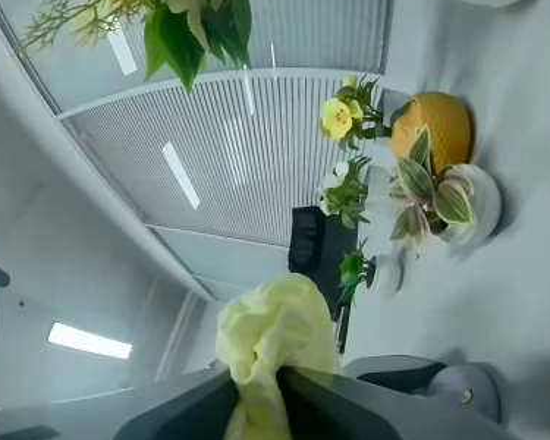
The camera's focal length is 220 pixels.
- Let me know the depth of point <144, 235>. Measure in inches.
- 82.6 in from the camera.
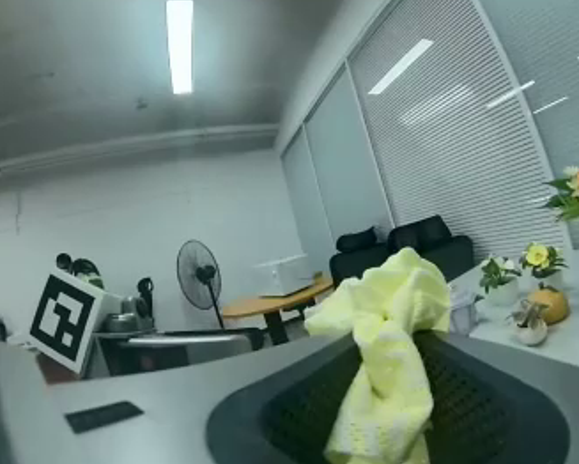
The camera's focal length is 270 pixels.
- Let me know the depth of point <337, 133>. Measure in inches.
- 90.4 in from the camera.
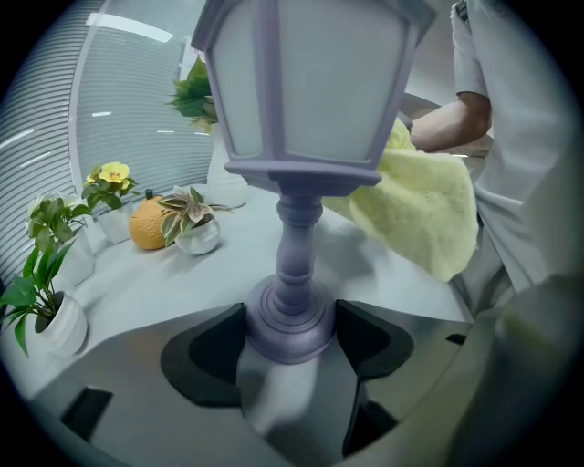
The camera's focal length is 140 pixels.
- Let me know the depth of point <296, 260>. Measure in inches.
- 2.4 in from the camera.
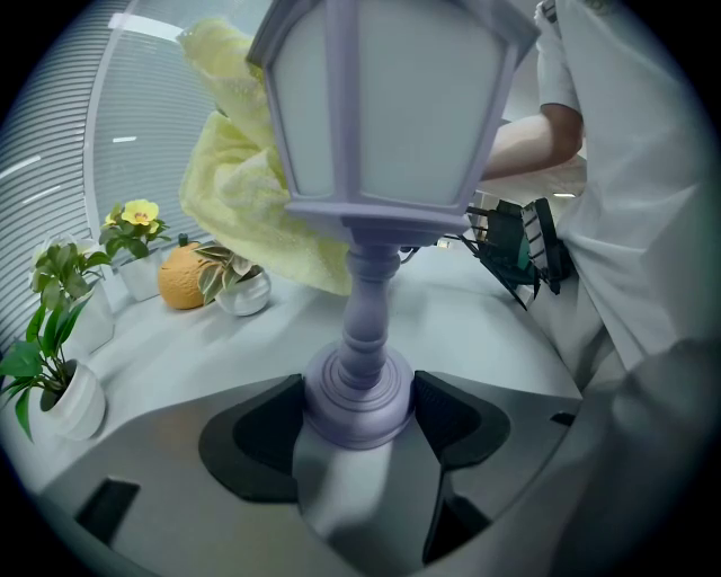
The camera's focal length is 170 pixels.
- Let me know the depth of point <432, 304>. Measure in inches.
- 8.2 in from the camera.
